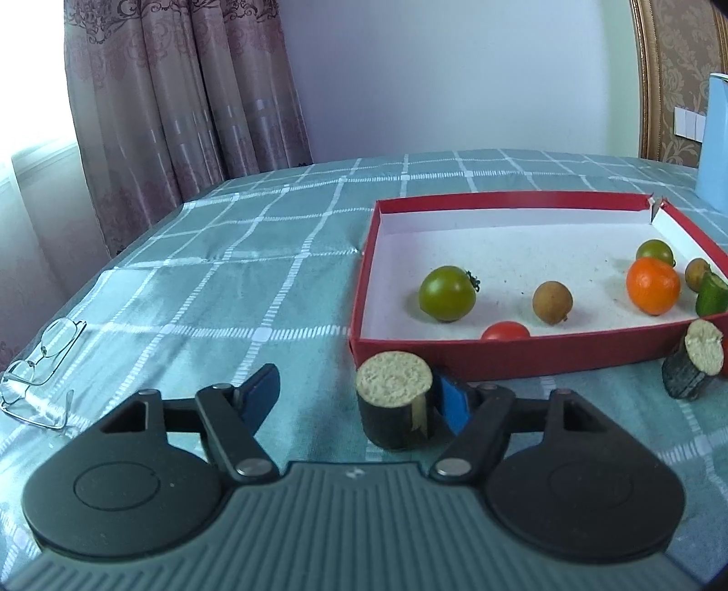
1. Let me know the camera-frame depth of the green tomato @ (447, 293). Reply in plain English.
It's roughly 19.2 centimetres from the lens.
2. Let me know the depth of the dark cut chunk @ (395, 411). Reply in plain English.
It's roughly 12.8 centimetres from the lens.
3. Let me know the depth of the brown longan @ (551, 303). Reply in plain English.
It's roughly 17.7 centimetres from the lens.
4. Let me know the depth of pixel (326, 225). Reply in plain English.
It's roughly 36.0 centimetres from the lens.
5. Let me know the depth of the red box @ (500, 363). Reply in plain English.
It's roughly 15.3 centimetres from the lens.
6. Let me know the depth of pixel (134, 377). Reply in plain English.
It's roughly 20.2 centimetres from the lens.
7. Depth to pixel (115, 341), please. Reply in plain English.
Estimated at 24.2 centimetres.
